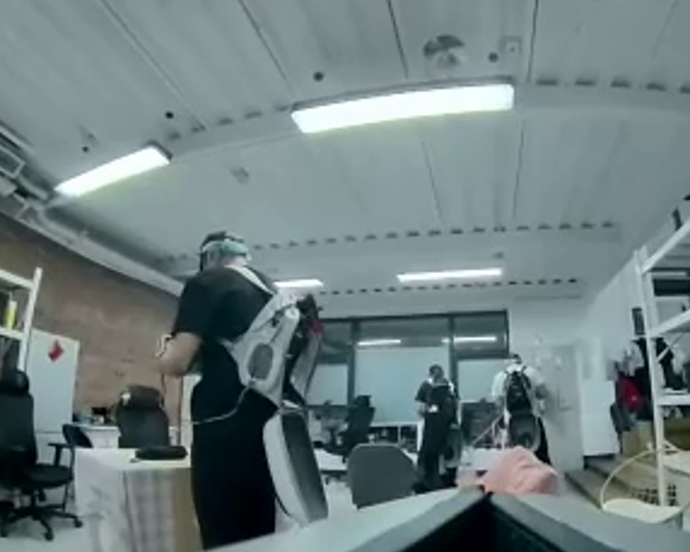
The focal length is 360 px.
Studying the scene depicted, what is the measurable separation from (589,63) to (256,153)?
231.7 cm

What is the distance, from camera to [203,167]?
3.019 meters

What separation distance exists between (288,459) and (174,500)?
613mm

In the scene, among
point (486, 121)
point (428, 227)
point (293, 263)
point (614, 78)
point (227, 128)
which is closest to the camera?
point (614, 78)

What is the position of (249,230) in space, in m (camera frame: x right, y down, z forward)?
(-1.010, -0.482, 4.005)

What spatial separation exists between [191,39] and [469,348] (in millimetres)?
4399

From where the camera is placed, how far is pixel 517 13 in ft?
4.693

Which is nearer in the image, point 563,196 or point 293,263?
point 563,196

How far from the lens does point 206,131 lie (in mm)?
2658

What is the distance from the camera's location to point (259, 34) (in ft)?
6.080

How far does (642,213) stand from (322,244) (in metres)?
3.363

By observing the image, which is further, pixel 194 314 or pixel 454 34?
pixel 454 34

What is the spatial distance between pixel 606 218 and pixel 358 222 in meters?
2.467

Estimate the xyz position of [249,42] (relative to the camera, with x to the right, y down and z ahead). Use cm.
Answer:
(-58.4, -126.0, 190.5)

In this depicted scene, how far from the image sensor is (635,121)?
69.05 inches

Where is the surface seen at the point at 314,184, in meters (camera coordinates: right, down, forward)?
(-0.265, -0.760, 3.111)

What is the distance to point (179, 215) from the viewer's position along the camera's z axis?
12.504ft

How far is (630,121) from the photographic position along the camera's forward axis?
1.765 meters

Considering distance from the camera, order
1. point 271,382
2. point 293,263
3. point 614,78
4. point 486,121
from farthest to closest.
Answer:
point 293,263 → point 486,121 → point 614,78 → point 271,382

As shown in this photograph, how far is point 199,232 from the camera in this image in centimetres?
415.6

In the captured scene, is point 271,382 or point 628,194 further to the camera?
point 628,194

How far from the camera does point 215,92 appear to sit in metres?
2.275

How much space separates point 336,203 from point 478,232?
1.438m
